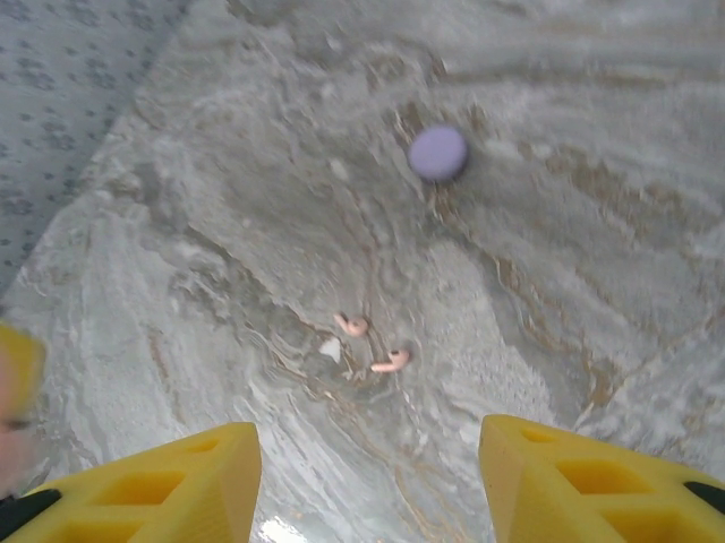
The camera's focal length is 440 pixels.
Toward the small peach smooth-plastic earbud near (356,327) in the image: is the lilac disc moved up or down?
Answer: down
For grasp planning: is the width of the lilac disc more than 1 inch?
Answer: yes
